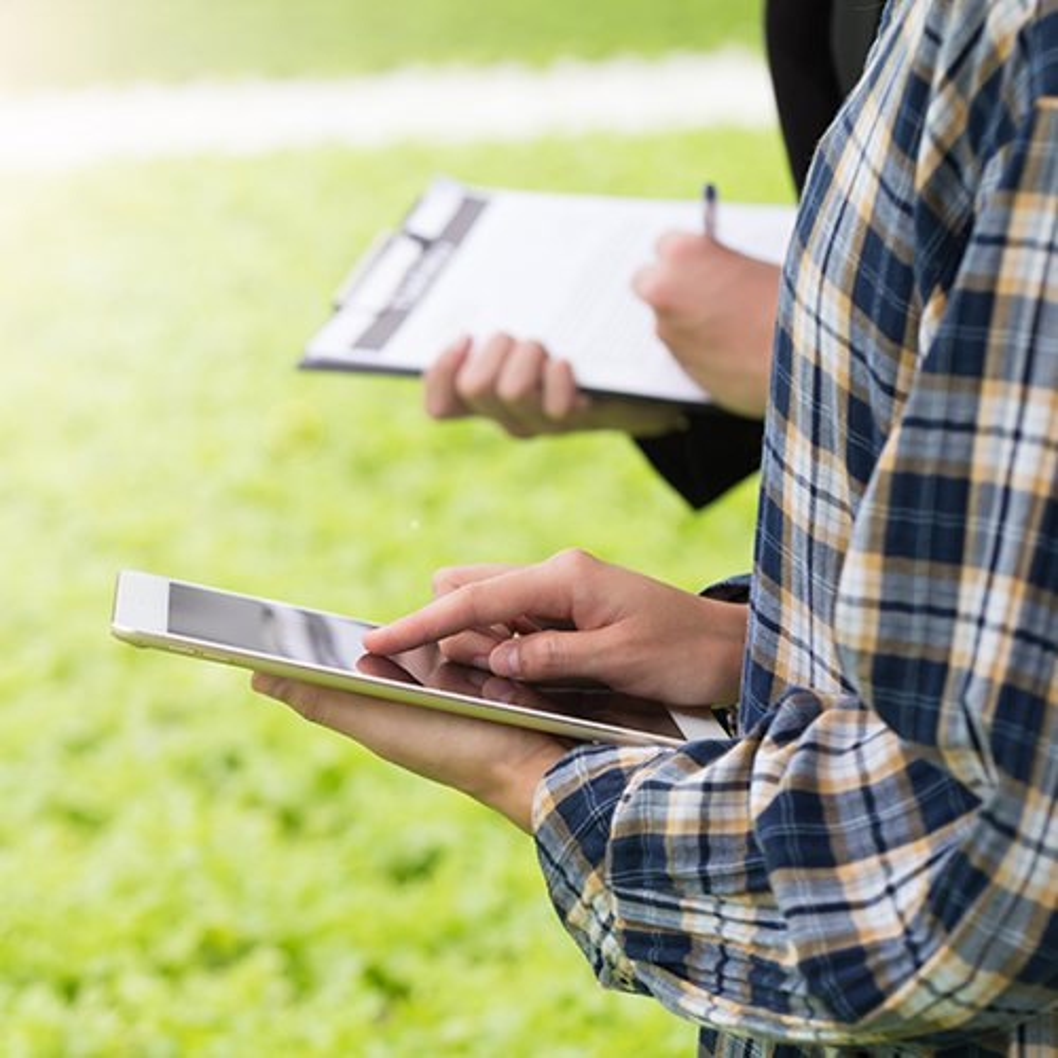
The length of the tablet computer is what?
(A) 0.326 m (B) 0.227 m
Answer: B
